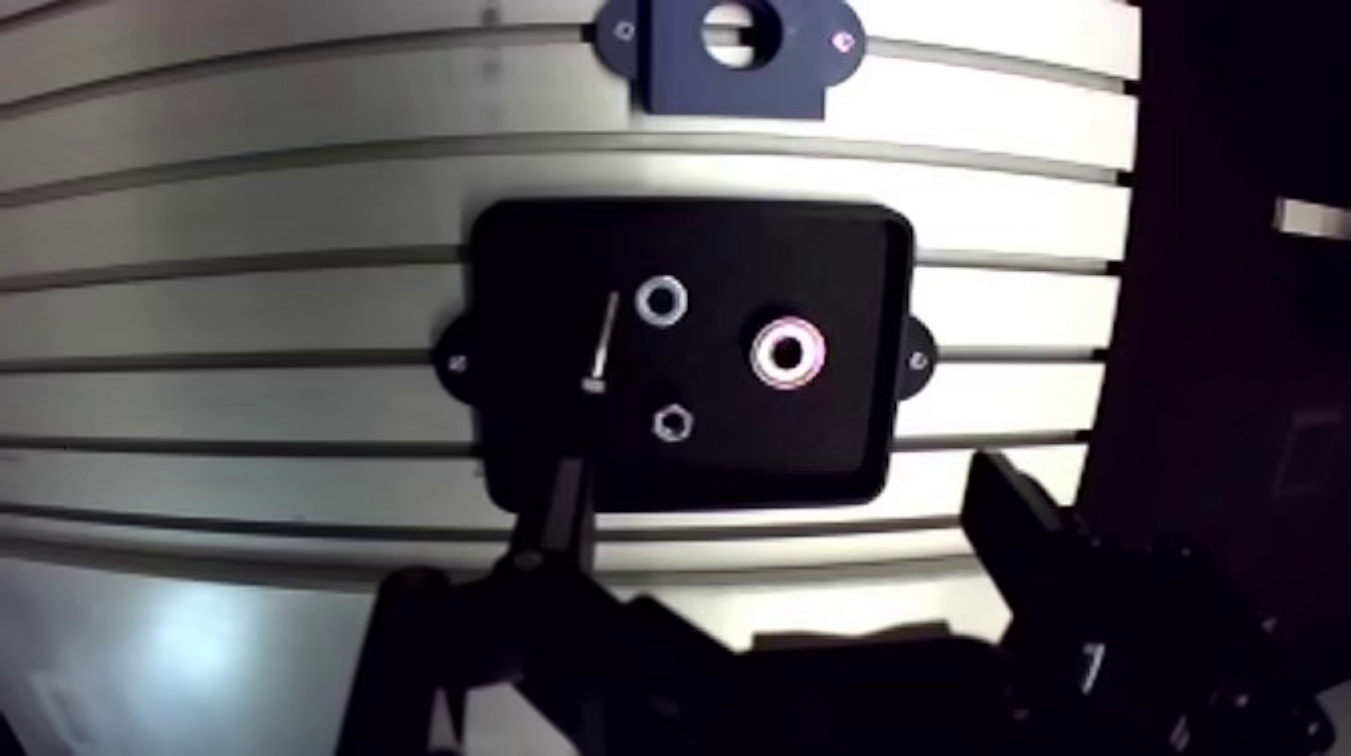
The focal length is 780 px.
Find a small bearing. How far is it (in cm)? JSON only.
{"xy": [664, 298], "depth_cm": 35.1}
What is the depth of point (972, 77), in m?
0.325
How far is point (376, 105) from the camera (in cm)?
31.9
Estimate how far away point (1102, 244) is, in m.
0.355
